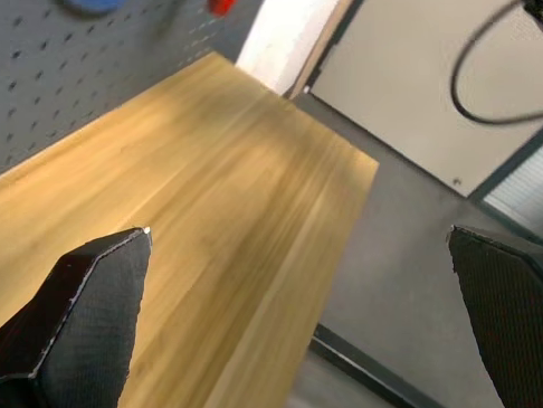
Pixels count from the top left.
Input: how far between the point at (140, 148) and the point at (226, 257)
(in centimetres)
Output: 14.3 centimetres
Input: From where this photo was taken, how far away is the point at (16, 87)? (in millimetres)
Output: 302 millimetres
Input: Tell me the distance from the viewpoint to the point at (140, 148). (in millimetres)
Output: 436 millimetres
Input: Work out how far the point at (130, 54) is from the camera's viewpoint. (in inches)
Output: 16.4 inches
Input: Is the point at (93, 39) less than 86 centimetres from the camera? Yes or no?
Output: yes
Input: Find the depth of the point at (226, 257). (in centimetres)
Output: 40.0 centimetres
